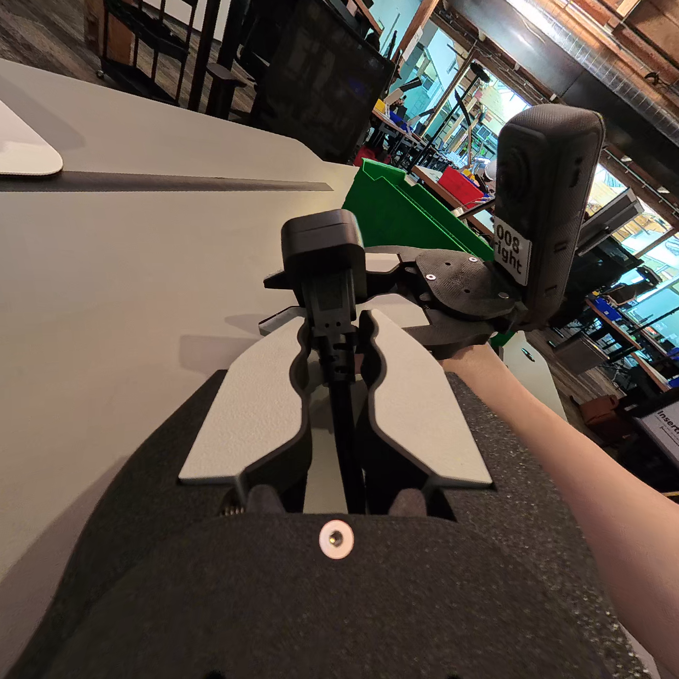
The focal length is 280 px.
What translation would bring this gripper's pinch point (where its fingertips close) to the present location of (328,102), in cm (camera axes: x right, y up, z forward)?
(-5.0, 104.2, 112.0)

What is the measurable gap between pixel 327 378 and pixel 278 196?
0.356m

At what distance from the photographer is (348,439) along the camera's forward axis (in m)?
0.119

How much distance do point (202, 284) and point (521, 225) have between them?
0.213 metres

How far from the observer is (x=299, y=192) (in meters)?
0.453

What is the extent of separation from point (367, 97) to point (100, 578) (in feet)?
5.423

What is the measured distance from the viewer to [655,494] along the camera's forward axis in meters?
0.209

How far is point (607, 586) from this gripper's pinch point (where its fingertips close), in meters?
0.267

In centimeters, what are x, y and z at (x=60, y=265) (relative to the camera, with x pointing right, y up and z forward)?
(-16.3, 4.3, 16.6)

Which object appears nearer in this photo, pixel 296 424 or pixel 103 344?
pixel 296 424

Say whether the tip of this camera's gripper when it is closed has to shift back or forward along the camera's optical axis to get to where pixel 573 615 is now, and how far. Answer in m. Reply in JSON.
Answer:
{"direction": "back", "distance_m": 0.100}

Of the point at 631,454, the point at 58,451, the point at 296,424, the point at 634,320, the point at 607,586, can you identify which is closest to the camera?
the point at 296,424

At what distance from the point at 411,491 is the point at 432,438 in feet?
0.054

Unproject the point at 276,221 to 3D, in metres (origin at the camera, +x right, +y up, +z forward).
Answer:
(-0.077, 0.143, 0.347)

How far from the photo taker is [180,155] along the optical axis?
0.320m

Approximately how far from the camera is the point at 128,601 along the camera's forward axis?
4.2cm

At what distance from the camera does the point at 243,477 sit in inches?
2.46

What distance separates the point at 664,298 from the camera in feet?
15.969

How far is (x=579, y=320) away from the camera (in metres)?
4.410

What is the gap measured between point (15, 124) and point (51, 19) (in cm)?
318.2

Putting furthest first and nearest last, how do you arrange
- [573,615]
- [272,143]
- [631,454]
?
1. [631,454]
2. [272,143]
3. [573,615]

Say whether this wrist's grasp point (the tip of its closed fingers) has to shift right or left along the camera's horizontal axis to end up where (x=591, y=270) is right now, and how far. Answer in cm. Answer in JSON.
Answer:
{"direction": "right", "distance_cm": 155.6}

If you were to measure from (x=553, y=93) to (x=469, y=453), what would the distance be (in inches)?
270.69

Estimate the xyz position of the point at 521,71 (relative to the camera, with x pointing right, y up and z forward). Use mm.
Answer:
(3180, 4676, 4980)

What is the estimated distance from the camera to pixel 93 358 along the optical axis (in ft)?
0.478

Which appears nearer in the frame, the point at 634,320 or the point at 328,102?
the point at 328,102

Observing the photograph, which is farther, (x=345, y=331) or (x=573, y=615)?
(x=345, y=331)
